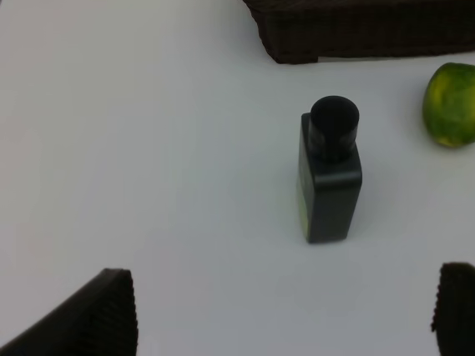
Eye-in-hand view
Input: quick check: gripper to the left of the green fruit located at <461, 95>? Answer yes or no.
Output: Yes
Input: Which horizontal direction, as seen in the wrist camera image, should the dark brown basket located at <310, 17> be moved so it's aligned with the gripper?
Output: left
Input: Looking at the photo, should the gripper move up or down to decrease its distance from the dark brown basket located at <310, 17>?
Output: up
